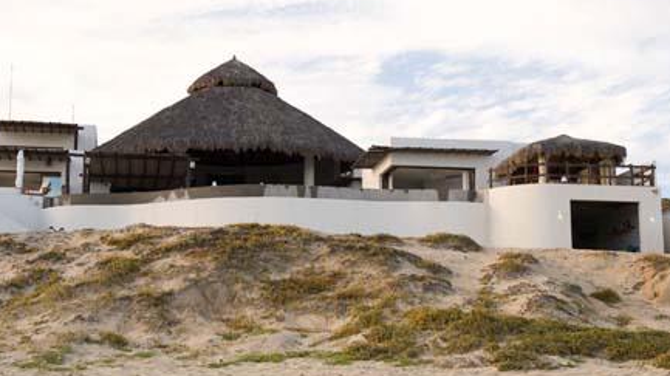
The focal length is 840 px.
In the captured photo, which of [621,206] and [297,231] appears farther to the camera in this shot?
[621,206]

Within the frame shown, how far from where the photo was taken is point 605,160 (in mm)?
28807

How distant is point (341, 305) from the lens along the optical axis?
60.7ft

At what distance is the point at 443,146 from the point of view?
34028 mm

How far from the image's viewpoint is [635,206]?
91.0ft

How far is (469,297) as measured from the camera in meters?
19.1

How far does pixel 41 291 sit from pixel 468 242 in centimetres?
1256

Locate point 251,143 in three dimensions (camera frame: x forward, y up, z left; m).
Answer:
(28.76, 1.53, 2.86)

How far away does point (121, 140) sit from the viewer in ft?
96.0

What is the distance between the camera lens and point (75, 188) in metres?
31.6

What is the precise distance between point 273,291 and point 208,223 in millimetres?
6379

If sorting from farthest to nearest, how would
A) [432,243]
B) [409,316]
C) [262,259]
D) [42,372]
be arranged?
[432,243] > [262,259] > [409,316] > [42,372]

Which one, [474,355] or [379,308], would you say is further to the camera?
[379,308]

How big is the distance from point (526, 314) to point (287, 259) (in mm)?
6438

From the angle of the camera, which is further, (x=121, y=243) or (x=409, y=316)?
(x=121, y=243)

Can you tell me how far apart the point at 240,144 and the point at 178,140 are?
210cm

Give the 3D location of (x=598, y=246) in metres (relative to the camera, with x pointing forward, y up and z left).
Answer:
(29.95, -2.07, -9.24)

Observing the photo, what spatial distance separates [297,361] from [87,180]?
50.8ft

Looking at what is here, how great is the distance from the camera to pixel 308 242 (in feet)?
73.4

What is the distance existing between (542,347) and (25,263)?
1326 cm

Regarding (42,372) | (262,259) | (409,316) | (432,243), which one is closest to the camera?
(42,372)

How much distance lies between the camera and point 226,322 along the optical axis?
18318 mm

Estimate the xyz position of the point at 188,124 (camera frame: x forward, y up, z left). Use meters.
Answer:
(29.71, 2.24, 5.20)
